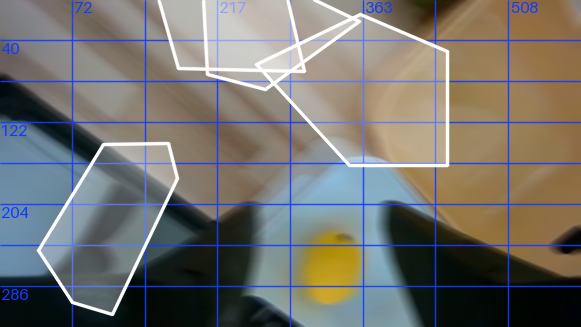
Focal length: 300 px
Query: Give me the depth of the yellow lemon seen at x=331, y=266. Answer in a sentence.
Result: The camera is 0.243 metres from the yellow lemon seen at x=331, y=266.
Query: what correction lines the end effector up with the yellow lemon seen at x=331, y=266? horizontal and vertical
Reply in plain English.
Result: 0.019 metres right and 0.108 metres down to line up with the yellow lemon seen at x=331, y=266.
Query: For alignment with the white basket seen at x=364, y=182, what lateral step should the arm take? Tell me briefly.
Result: 0.049 metres right or so.
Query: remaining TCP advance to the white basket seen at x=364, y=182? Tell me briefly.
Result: 0.139 metres ahead.
